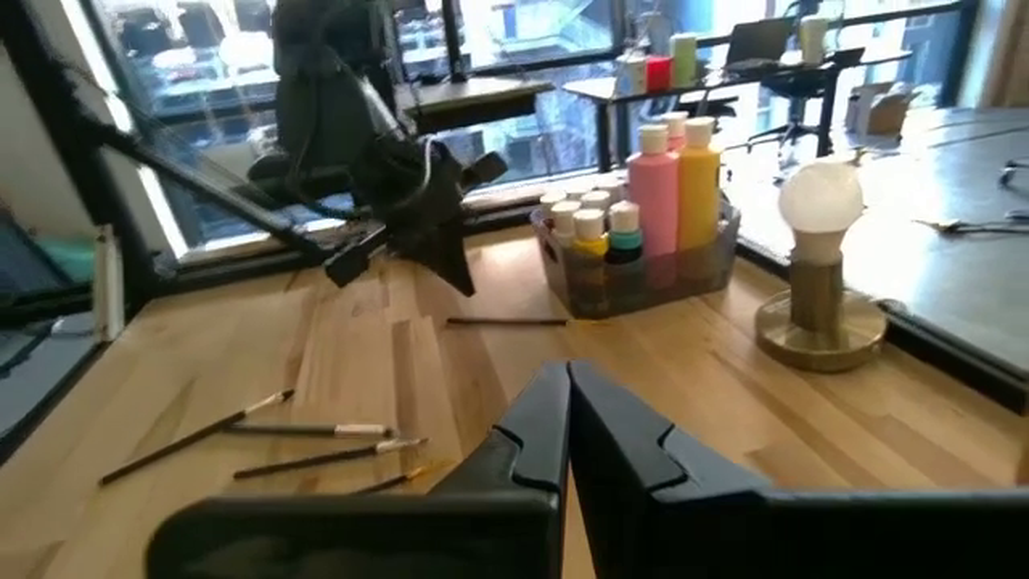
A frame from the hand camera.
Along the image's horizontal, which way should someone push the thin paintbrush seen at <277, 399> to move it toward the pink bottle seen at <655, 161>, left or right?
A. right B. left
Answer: A.
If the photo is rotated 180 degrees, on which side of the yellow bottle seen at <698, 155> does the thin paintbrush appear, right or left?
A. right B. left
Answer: A.
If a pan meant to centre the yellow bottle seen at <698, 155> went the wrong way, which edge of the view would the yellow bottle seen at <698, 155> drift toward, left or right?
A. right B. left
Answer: A.
